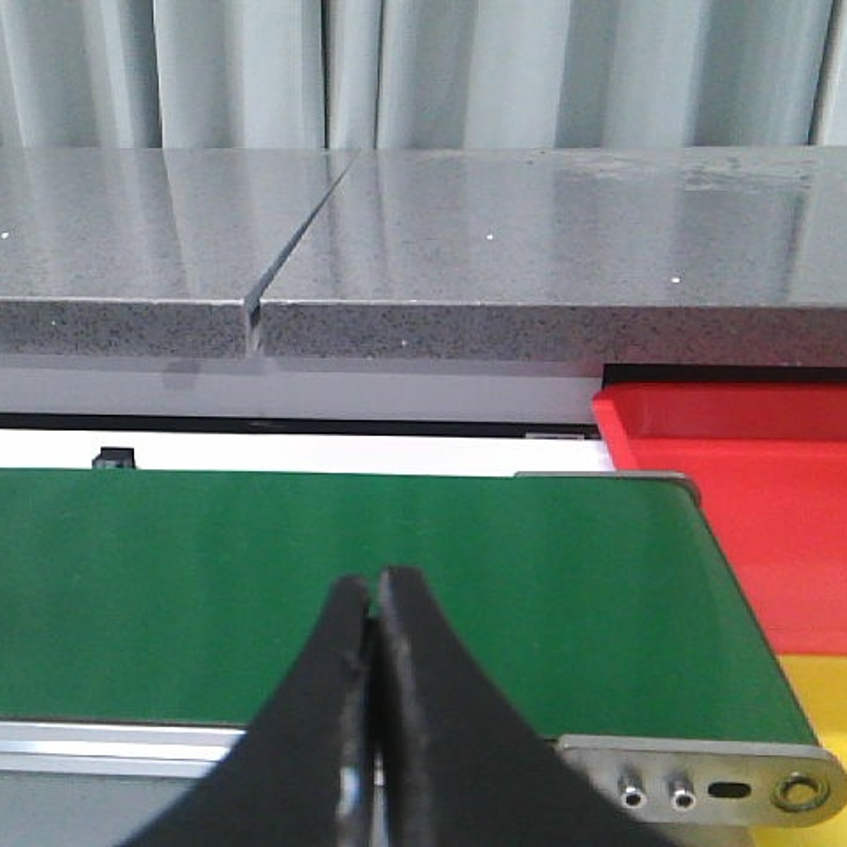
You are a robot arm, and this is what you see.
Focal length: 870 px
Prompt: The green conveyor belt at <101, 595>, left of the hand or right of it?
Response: left

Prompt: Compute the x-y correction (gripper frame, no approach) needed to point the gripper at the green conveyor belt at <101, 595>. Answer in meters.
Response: left: 0.101; down: 0.106

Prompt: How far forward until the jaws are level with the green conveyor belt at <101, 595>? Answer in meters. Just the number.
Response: 0.174

